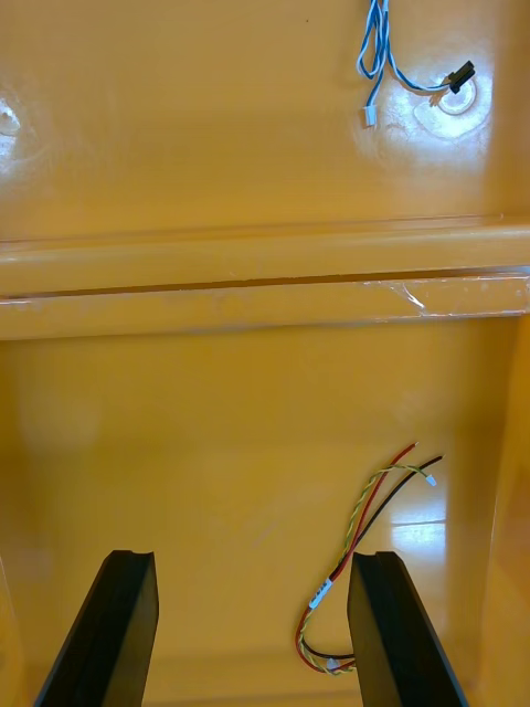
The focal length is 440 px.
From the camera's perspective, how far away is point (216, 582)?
268mm

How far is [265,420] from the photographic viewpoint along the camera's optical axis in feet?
0.792

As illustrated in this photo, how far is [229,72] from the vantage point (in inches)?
7.73

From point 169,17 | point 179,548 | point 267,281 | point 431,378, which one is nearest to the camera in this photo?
point 267,281

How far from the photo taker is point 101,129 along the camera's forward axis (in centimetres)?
20.0

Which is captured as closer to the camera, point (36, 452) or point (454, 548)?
point (36, 452)

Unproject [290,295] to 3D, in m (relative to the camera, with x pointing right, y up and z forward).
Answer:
(0.013, 0.021, 0.162)

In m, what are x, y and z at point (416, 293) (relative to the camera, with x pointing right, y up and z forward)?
(0.060, 0.022, 0.163)

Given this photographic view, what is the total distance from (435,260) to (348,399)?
0.337ft

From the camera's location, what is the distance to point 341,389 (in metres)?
0.239

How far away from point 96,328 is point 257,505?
14.8cm

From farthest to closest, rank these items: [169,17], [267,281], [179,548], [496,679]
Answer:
[496,679]
[179,548]
[169,17]
[267,281]

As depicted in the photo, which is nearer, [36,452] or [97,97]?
[97,97]

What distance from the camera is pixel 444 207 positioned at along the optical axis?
0.216 meters

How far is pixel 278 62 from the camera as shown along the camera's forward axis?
196 millimetres

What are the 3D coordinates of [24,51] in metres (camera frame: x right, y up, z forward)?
(-0.102, 0.134, 0.191)

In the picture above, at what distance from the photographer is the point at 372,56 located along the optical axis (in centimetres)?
19.7

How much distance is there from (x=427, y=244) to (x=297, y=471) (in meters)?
0.147

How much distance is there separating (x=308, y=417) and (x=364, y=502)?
0.215ft

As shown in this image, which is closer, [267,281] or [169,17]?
[267,281]

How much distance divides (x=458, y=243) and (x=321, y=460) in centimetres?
14.1

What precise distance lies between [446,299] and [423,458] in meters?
0.123

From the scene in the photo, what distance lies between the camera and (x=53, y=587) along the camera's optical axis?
26.4 cm
